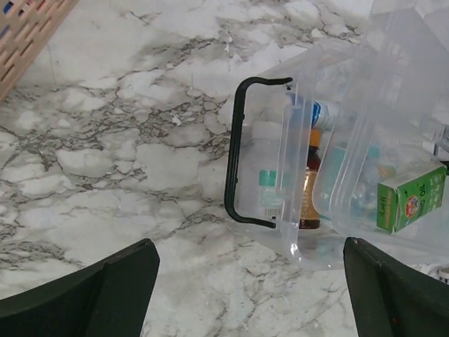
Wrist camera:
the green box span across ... 3.4cm
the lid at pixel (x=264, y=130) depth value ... 31.6cm
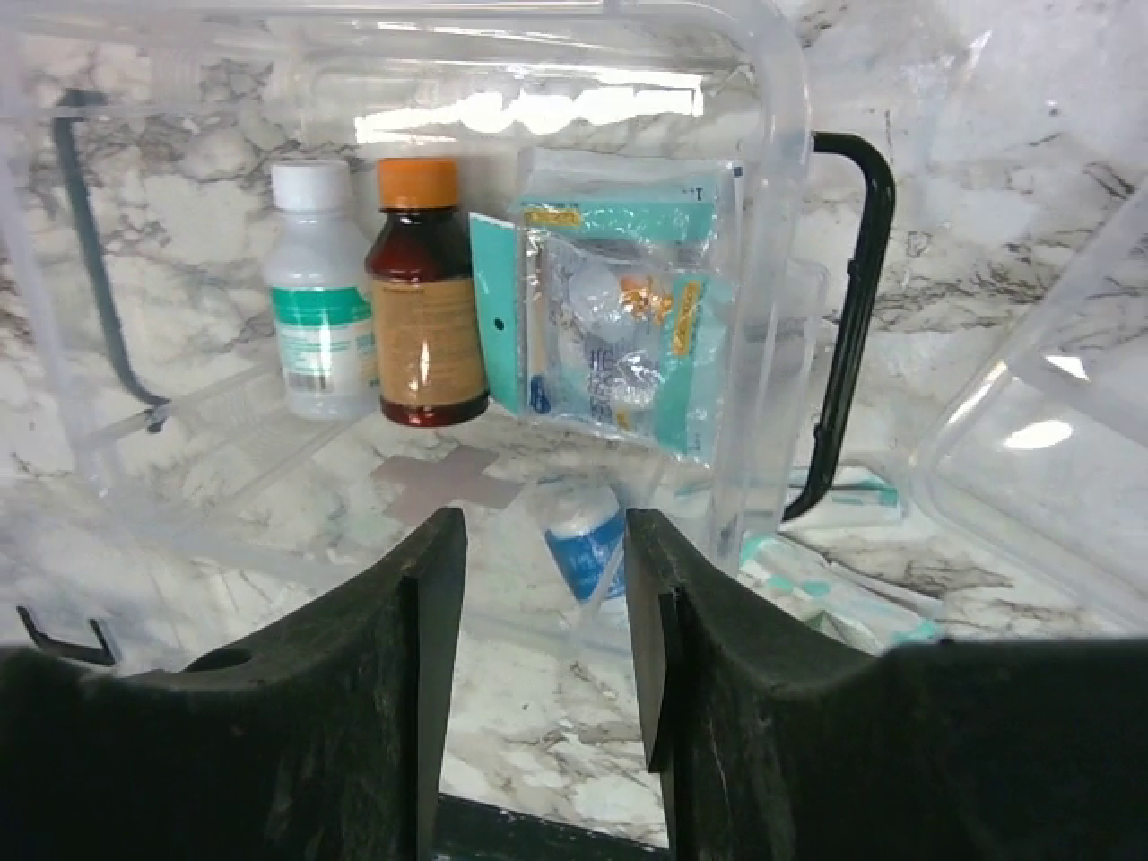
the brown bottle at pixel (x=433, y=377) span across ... 3.7cm
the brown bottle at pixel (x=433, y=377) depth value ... 26.9cm
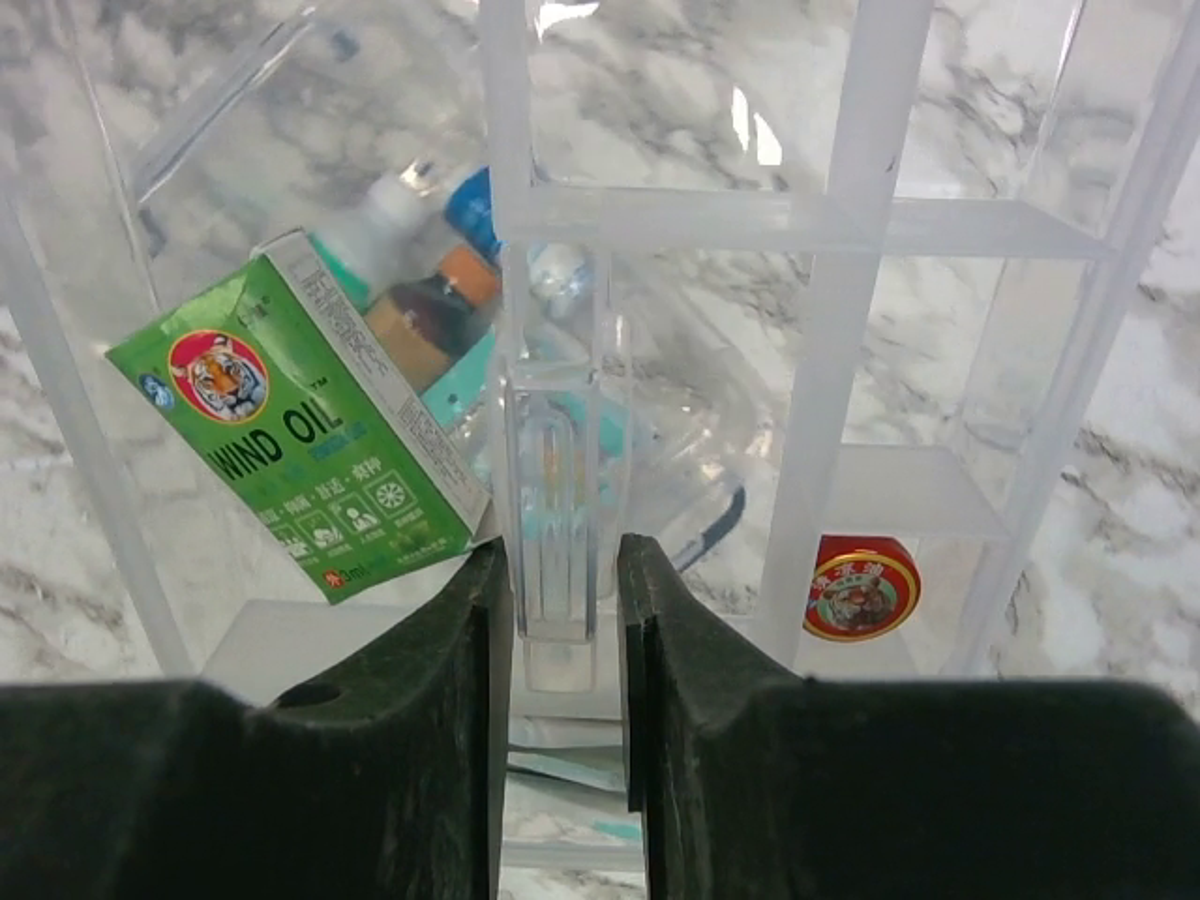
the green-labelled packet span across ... 3.3cm
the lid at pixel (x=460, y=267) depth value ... 33.2cm
